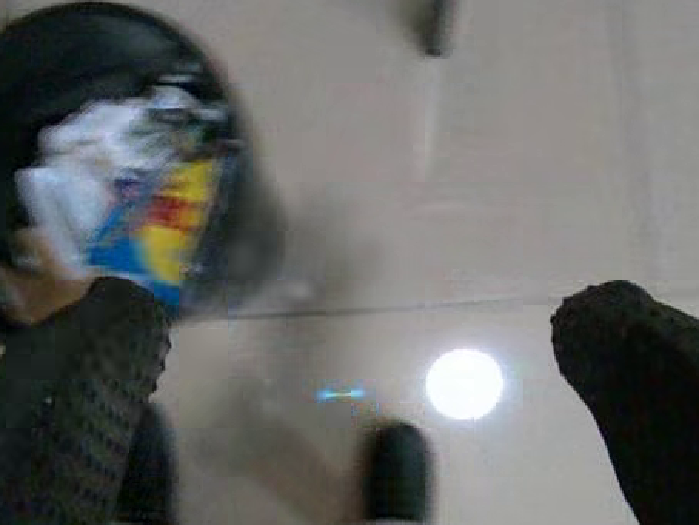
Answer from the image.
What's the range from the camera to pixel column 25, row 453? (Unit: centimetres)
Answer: 6.3 centimetres.
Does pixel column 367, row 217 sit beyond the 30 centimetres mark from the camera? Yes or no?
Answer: Yes.
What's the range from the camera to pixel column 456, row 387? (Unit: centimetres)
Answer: 64.1 centimetres.
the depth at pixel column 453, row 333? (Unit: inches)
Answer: 25.4 inches.
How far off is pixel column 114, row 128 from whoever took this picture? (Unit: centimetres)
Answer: 50.9 centimetres.
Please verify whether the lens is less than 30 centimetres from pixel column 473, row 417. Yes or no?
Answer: No.
